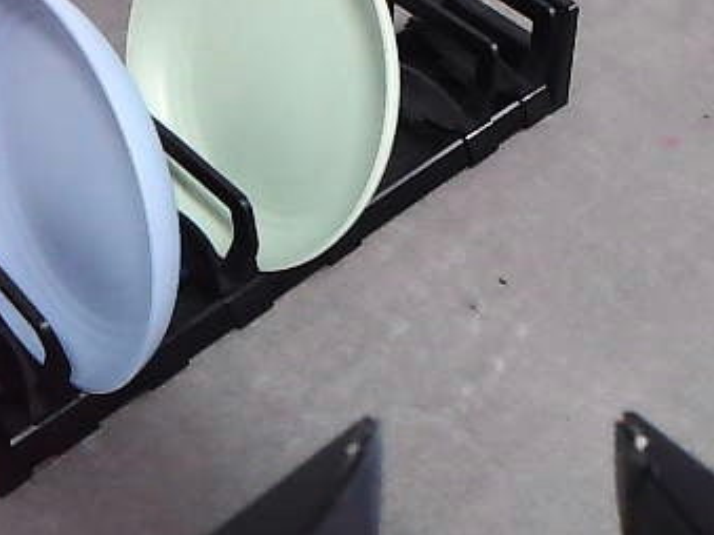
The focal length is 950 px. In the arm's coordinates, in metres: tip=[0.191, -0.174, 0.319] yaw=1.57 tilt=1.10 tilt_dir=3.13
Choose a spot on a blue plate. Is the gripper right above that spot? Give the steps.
Blue plate: at (36, 169)
Spot straight below the gripper: below the image
Offset right in the image ~ -0.225 m
Offset up in the image ~ 0.287 m
Image right, in the arm's axes = (cos(yaw), sin(yaw)) = (cos(1.57), sin(1.57)) = (0.001, 1.000)
Image up, in the arm's axes = (-sin(yaw), cos(yaw)) = (-1.000, 0.001)
Move = offset right * image right + offset up * image up = -0.225 * (0.001, 1.000) + 0.287 * (-1.000, 0.001) = (-0.287, -0.225) m
New position = tip + move = (0.191, -0.174) + (-0.287, -0.225) = (-0.096, -0.399) m
Length of the move = sqrt((-0.287)**2 + (-0.225)**2) = 0.365 m
Lined up (within 0.02 m)? 0.365 >= 0.02, so no
